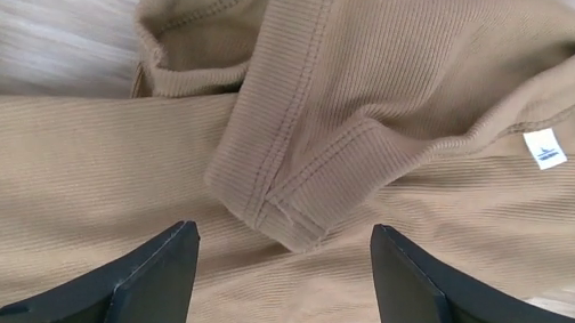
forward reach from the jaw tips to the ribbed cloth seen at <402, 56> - 2.2 inches
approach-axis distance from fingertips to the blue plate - no blue plate in view
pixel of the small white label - <544, 150>
